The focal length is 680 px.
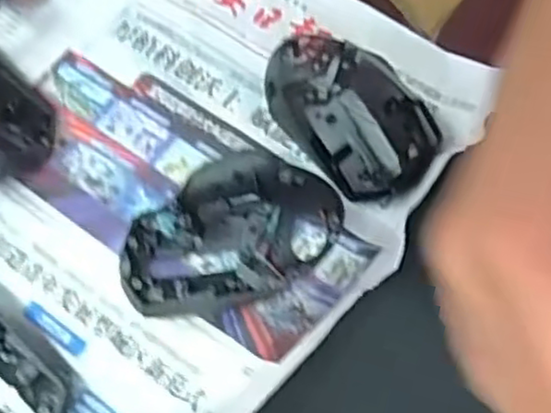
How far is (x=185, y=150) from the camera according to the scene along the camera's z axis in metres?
0.392

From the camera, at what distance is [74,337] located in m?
0.352

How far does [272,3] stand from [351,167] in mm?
135

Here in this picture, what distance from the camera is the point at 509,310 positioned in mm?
177

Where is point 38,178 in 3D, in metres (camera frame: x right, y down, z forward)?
(-0.136, -0.016, 0.390)

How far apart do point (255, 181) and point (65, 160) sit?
11.9 centimetres

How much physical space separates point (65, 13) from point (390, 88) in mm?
214

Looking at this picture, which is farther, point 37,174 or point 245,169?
point 37,174

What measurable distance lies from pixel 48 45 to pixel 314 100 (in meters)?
0.175

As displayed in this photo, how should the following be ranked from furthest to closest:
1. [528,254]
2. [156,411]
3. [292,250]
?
[292,250] > [156,411] > [528,254]

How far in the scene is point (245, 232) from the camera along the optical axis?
36.7cm

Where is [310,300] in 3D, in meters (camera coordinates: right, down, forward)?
(0.018, 0.048, 0.350)

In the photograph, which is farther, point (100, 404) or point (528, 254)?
point (100, 404)

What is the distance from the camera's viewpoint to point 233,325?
1.138 ft

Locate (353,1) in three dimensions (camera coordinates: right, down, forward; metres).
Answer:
(0.048, -0.126, 0.418)

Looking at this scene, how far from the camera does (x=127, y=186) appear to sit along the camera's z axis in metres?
0.386

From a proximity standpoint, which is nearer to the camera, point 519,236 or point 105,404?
point 519,236

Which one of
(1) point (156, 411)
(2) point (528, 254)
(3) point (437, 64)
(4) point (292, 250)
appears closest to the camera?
(2) point (528, 254)

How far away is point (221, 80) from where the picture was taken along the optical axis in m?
0.411

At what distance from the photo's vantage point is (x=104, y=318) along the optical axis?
1.172 ft

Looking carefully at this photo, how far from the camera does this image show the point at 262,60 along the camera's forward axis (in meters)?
0.413

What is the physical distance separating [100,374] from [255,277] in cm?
9.2

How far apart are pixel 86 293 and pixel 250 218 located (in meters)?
0.096
